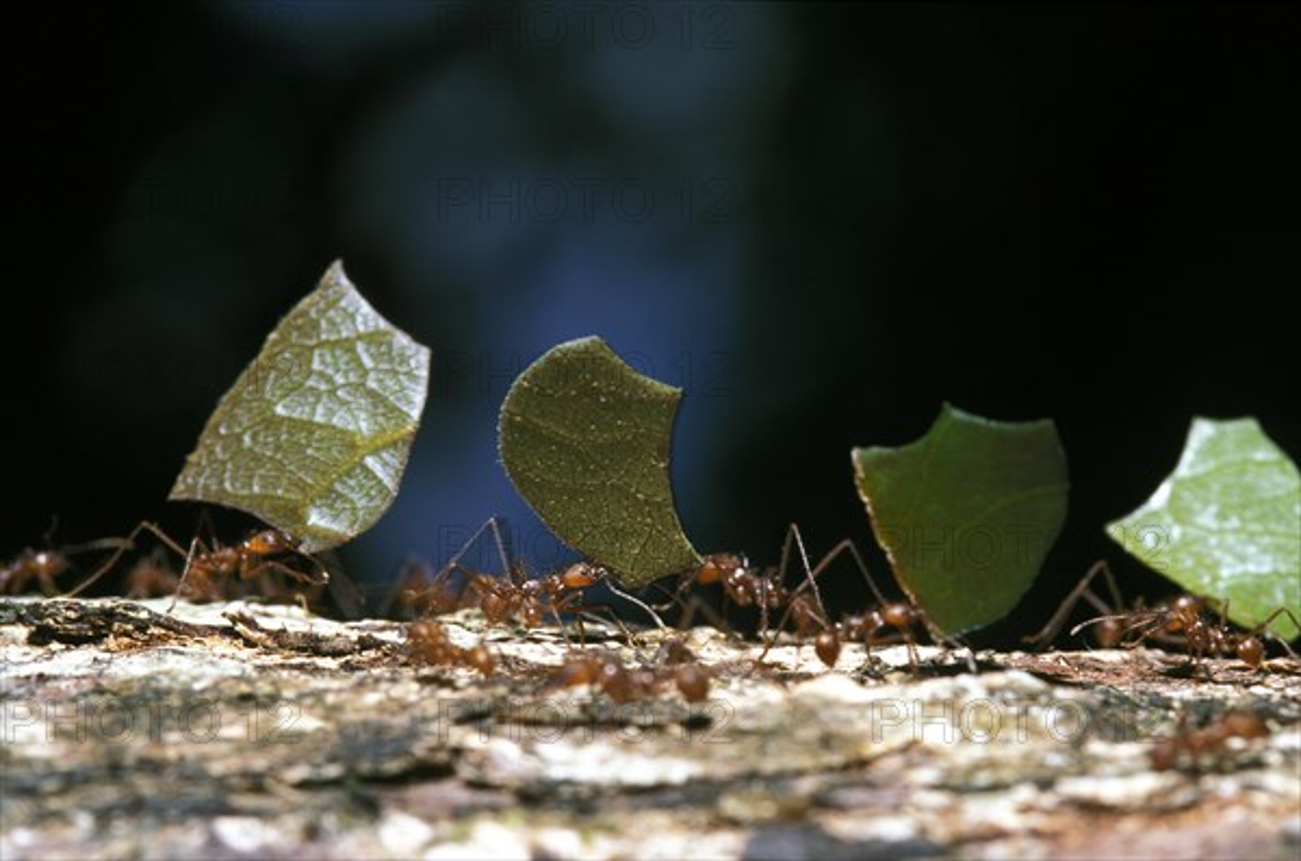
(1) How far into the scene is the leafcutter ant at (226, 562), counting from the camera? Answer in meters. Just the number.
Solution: 0.11
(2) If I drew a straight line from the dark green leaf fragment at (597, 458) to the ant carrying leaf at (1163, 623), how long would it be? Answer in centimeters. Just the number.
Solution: 3
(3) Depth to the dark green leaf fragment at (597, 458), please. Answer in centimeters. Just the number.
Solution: 9
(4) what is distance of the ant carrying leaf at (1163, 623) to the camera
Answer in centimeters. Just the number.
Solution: 10
